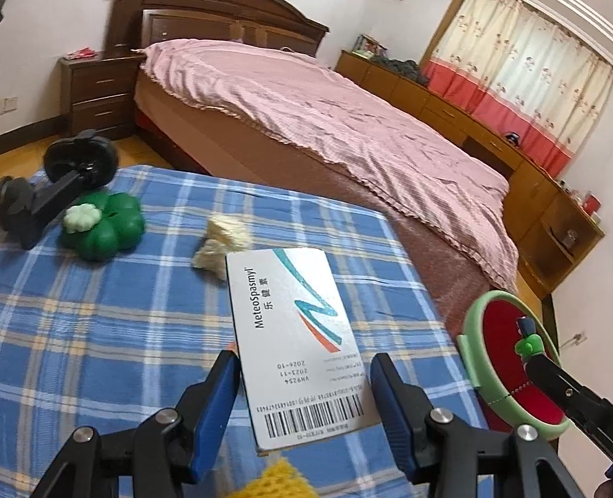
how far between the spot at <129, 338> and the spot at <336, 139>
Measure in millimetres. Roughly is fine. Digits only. 891
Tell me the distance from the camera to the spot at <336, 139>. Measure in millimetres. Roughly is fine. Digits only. 946
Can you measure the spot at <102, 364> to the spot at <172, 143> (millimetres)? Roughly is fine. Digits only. 1356
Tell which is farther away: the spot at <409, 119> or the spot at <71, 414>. spot at <409, 119>
